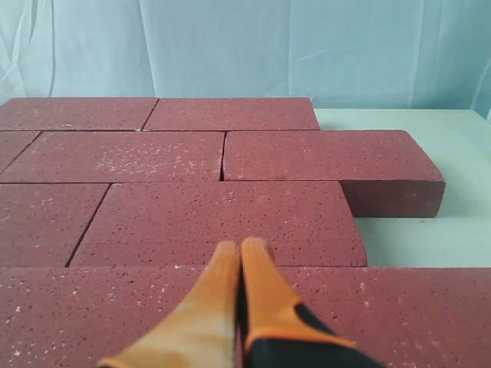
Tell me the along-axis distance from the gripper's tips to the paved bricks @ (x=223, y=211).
About 215 mm.

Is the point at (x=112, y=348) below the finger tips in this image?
Yes.

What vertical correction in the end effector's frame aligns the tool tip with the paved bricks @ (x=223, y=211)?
Go 90 mm down.

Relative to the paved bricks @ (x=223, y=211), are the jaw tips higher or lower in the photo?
The jaw tips are lower in the photo.

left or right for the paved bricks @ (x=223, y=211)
Confirmed: left.

